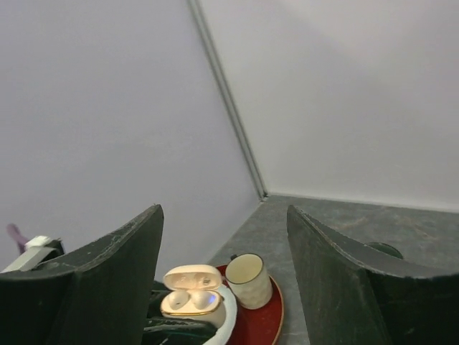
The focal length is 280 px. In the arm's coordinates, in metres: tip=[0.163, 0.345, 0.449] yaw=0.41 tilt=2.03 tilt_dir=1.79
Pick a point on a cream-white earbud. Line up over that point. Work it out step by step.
Cream-white earbud: at (177, 298)
Spot straight below the gripper: below the image
Offset right in the image ≈ -0.074 m
Offset up in the image ≈ 0.045 m
Image right, in the arm's axes = (cos(yaw), sin(yaw)) = (cos(0.41), sin(0.41)) = (0.917, 0.399)
Image up, in the arm's axes = (-sin(yaw), cos(yaw)) = (-0.399, 0.917)
Move = offset right × image right + offset up × image up = -0.074 × (0.917, 0.399) + 0.045 × (-0.399, 0.917) = (-0.086, 0.012) m
Goal = tip + move = (0.163, 0.345) + (-0.086, 0.012) = (0.077, 0.357) m
Distance to move = √((-0.086)² + 0.012²) = 0.087 m
Lined up to begin with (within 0.02 m)? 0.087 ≥ 0.02, so no
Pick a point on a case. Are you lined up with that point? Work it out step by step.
Case: at (193, 279)
Spot straight below the gripper: below the image
Offset right in the image ≈ -0.059 m
Offset up in the image ≈ 0.057 m
Image right, in the arm's axes = (cos(yaw), sin(yaw)) = (cos(0.41), sin(0.41)) = (0.917, 0.399)
Image up, in the arm's axes = (-sin(yaw), cos(yaw)) = (-0.399, 0.917)
Move = offset right × image right + offset up × image up = -0.059 × (0.917, 0.399) + 0.057 × (-0.399, 0.917) = (-0.077, 0.029) m
Goal = tip + move = (0.163, 0.345) + (-0.077, 0.029) = (0.086, 0.374) m
Distance to move = √((-0.077)² + 0.029²) = 0.082 m
Lined up (within 0.02 m)? 0.082 ≥ 0.02, so no
